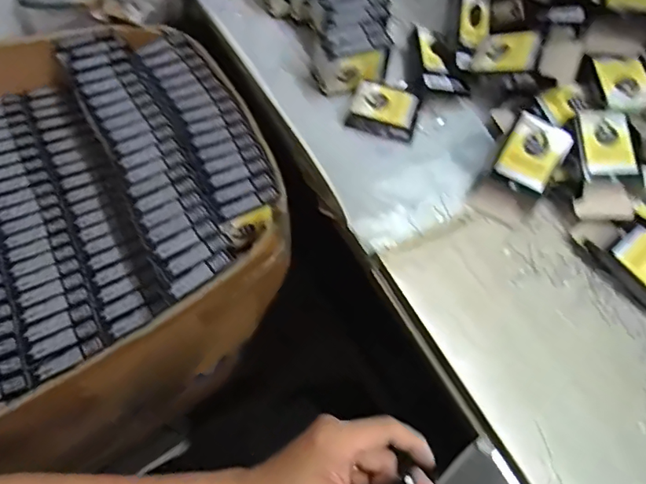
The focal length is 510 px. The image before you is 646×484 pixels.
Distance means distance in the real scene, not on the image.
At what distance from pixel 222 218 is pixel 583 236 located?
13.57 inches

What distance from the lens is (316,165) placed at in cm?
51.1

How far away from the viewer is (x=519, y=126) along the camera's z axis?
1.581 feet

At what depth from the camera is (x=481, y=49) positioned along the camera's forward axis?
539 millimetres

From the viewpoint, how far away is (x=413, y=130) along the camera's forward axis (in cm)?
53.1

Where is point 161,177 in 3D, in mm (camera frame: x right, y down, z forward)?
(-167, -67, 525)

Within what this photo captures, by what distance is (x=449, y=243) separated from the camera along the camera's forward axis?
47.5 centimetres

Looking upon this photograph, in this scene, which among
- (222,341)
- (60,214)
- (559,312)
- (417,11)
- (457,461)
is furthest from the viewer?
(417,11)

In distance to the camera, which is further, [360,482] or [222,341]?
[222,341]

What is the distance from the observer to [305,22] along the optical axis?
60.0 cm

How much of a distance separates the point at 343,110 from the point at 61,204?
33.3 centimetres

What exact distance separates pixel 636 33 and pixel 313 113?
33.2 cm

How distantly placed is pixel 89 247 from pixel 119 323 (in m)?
0.096

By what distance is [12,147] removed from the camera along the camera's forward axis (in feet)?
1.996

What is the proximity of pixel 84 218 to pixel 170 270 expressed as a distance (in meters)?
0.160

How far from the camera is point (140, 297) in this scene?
519 millimetres

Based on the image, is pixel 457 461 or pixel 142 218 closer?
pixel 457 461

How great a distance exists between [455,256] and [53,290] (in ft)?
1.316

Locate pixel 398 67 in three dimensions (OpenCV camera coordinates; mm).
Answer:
(84, -193, 560)

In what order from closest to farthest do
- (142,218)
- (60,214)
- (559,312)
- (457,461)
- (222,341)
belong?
(457,461) → (559,312) → (142,218) → (60,214) → (222,341)

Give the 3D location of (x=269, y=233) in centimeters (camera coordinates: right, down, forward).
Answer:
(-5.3, -0.8, 50.4)

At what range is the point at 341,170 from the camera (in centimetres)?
50.9

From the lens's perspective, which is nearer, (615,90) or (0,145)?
(615,90)
